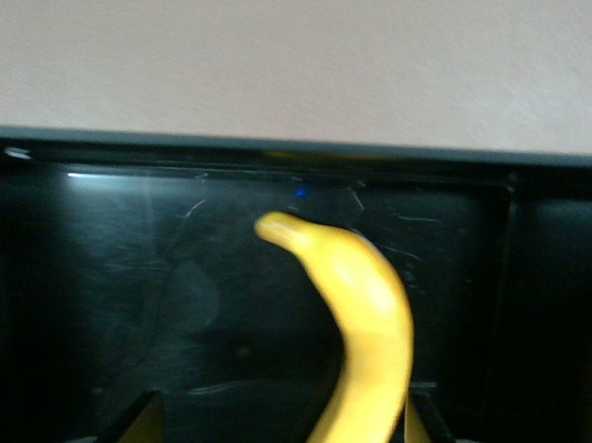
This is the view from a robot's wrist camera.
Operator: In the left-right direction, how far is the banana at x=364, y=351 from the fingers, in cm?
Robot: Right 3.7 cm
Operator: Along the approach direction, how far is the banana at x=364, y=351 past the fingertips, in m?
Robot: Around 0.043 m
